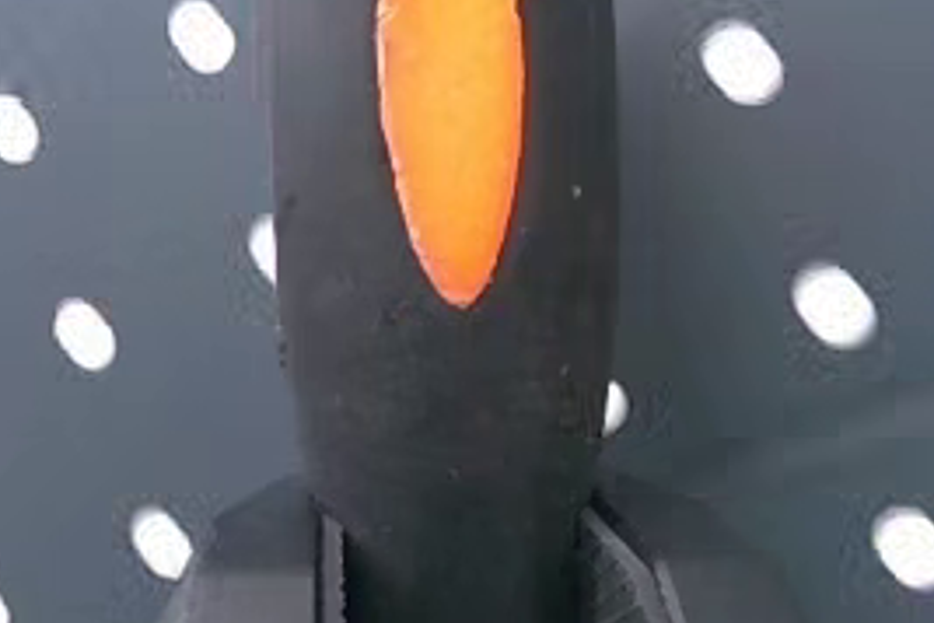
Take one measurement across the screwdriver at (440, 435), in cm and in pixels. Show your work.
Physical span ≈ 1.8 cm
Edge pixels: (304, 439), (601, 432)
Apparent span = √((601 - 304)² + (439 - 432)²) = 297 px
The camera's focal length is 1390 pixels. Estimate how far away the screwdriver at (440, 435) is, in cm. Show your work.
Distance = focal length × physical span / apparent span = 1390 × 1.8 / 297 = 8.4 cm
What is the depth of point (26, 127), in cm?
14.7
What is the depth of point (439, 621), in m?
0.082
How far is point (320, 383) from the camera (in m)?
0.085
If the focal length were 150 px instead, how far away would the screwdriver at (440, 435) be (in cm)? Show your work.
Distance = focal length × physical span / apparent span = 150 × 1.8 / 297 = 0.9 cm
